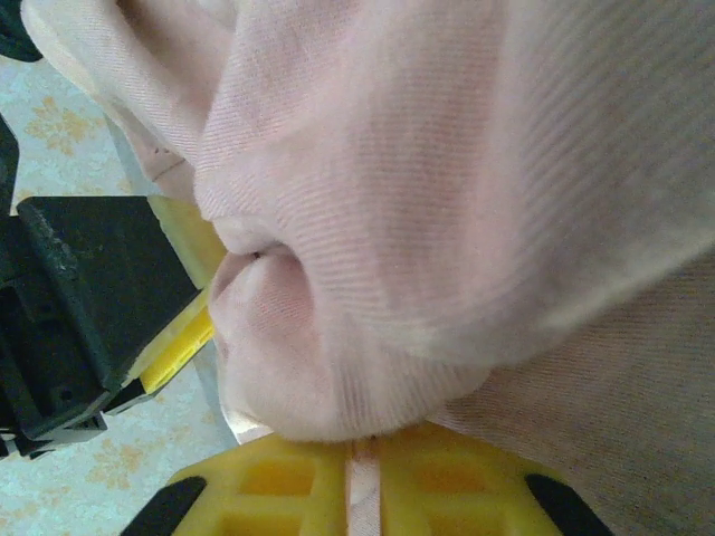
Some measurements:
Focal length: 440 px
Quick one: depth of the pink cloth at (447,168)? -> The pink cloth at (447,168) sits about 56 mm away.
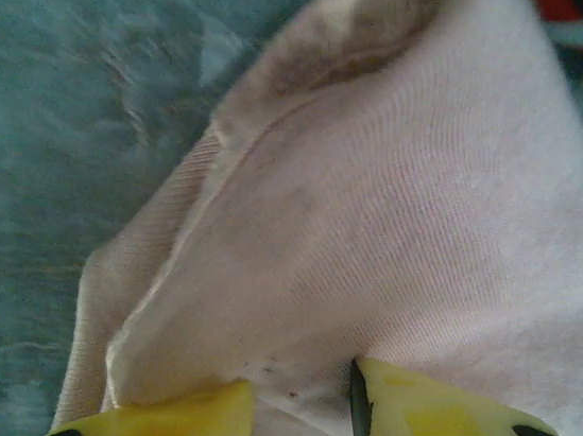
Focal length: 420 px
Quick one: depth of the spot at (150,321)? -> The spot at (150,321) sits about 76 mm away.
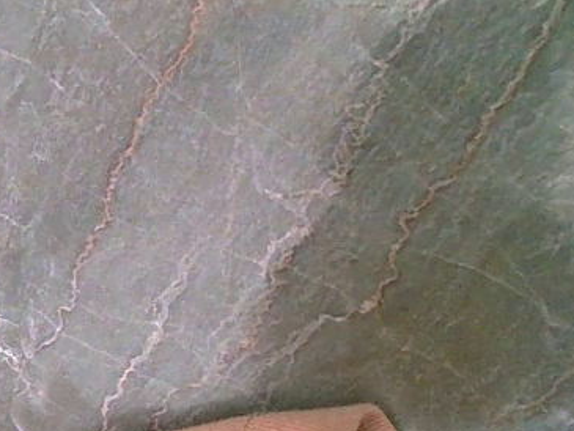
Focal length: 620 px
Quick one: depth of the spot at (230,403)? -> The spot at (230,403) sits about 111 mm away.
